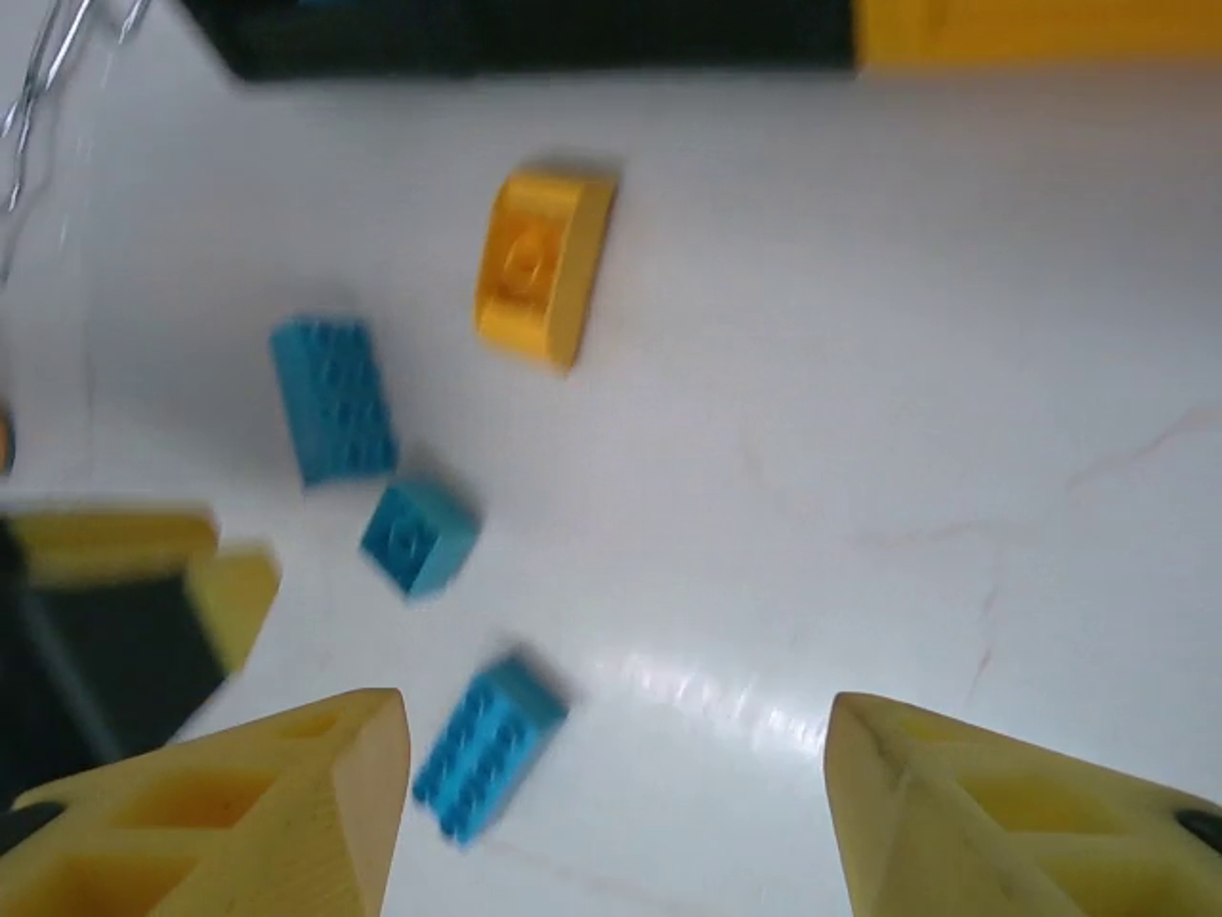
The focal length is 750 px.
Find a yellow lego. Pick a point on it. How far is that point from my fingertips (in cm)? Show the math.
Where the fingertips would meet: at (618, 727), depth ≈ 9.4 cm
Yellow lego: at (548, 214), depth ≈ 23.1 cm
Forward = object depth - fingertip depth = 23.1 - 9.4 = 13.7 cm
Right of the fingertips ≈ -1.9 cm
Down from the fingertips ≈ -10.9 cm
Straight-line distance = √(forward² + right² + down²) = √(13.7² + (-1.9)² + (-10.9)²) = 17.6 cm
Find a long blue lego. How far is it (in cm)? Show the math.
Position in the image: (506, 717)
Edges: (449, 724), (525, 776)
Size in pixels = √((525 - 449)² + (776 - 724)²) = 92 px
Real size ≈ 3.3 cm
Depth = focal length · real size / size in pixels = 750 · 3.3 / 92 = 26.9 cm
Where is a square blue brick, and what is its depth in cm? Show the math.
Position in the image: (329, 373)
Edges: (313, 317), (354, 479)
Size in pixels = √((354 - 313)² + (479 - 317)²) = 167 px
Real size ≈ 6.2 cm
Depth = focal length · real size / size in pixels = 750 · 6.2 / 167 = 27.8 cm
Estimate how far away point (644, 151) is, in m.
0.236
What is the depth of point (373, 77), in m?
0.253
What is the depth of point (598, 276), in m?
0.247
